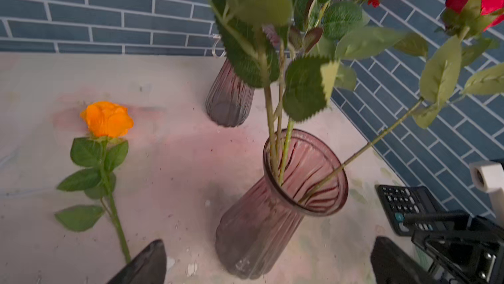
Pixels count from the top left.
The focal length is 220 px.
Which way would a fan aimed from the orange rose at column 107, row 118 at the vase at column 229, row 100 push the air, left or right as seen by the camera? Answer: Right
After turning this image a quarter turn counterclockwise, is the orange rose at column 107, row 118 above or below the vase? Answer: Below
